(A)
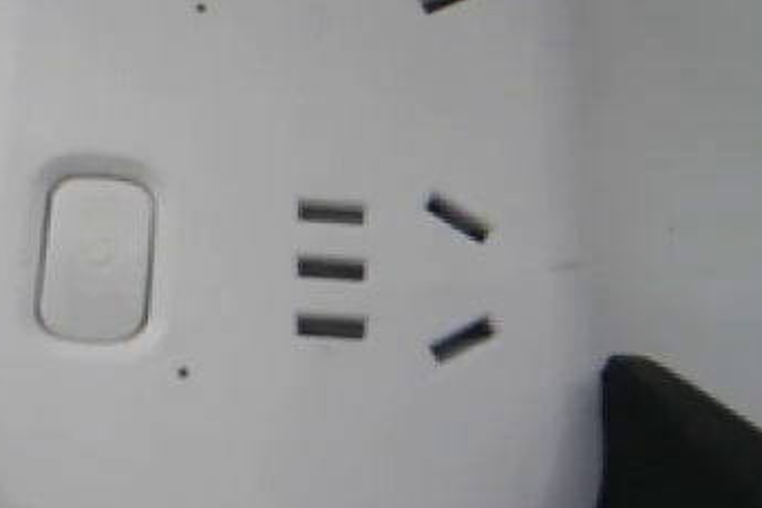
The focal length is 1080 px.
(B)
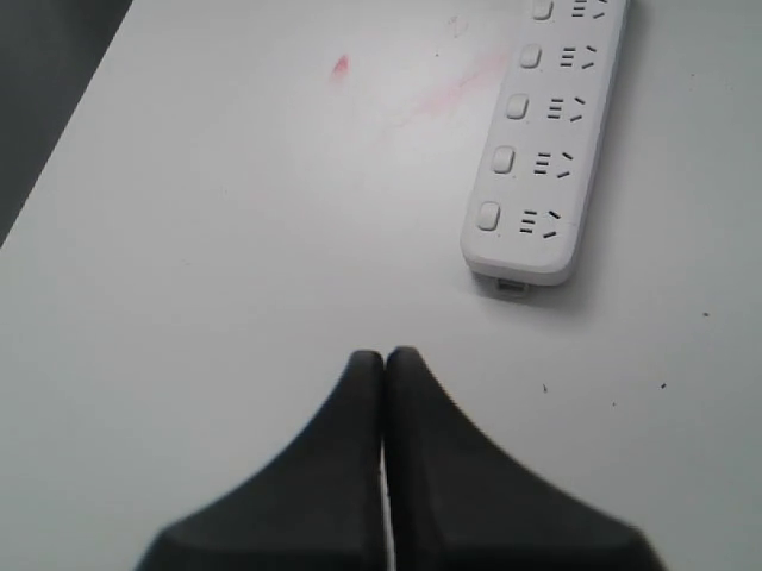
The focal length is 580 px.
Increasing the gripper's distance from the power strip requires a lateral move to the left.
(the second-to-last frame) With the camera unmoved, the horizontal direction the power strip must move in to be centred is right.
